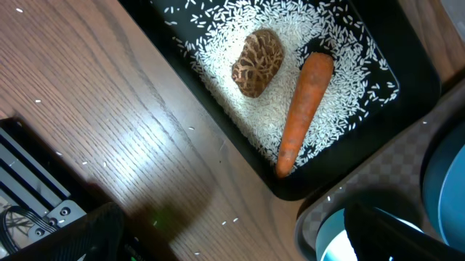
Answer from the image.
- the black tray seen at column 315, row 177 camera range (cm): 25.0
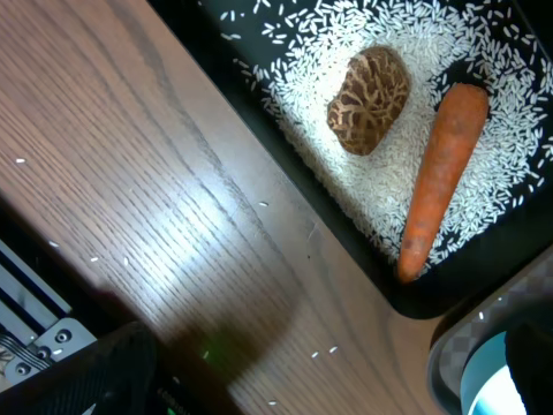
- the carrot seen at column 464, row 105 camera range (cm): 21.5
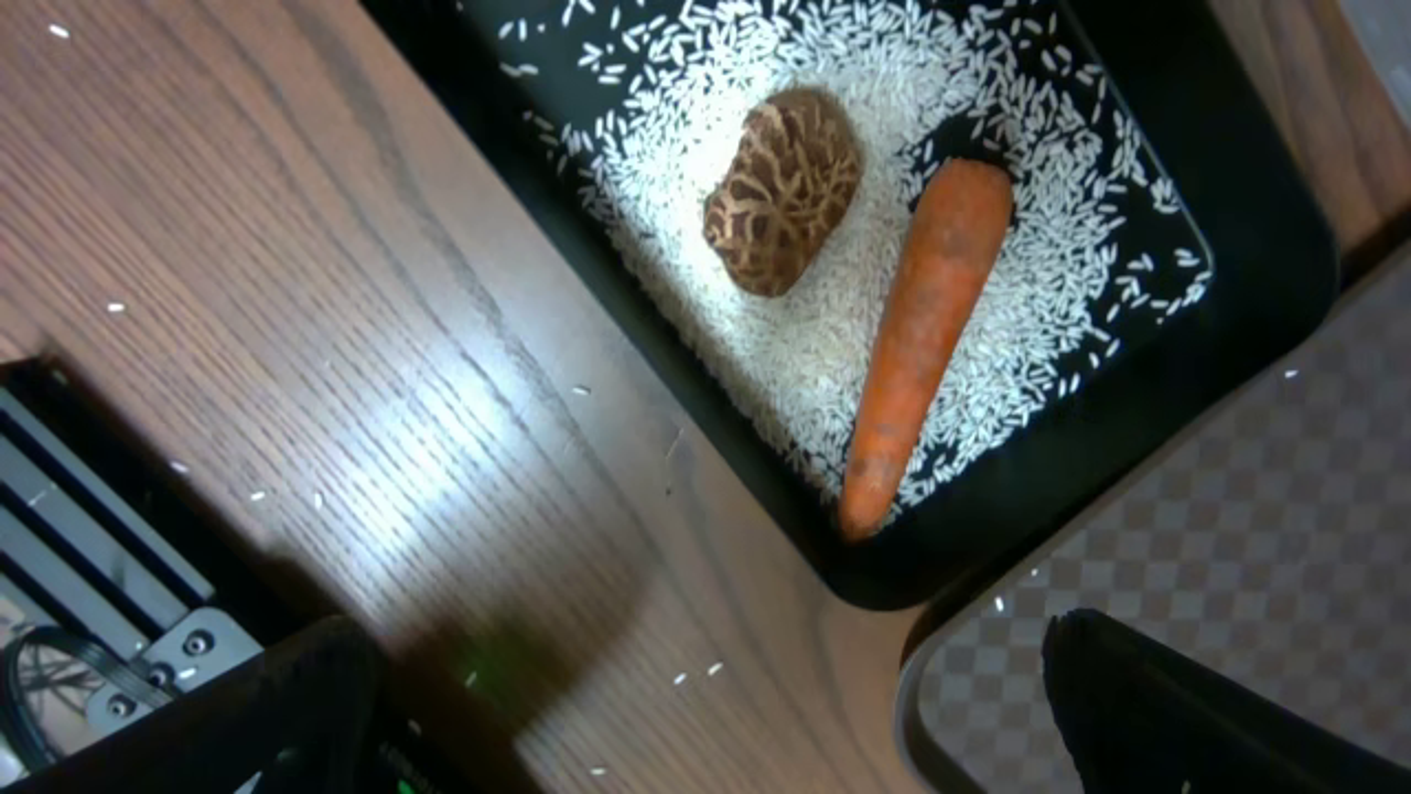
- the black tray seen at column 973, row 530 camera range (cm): 26.0
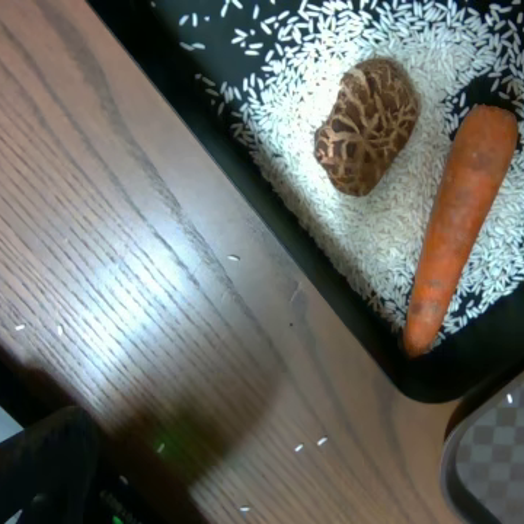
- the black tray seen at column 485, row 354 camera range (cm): 26.1
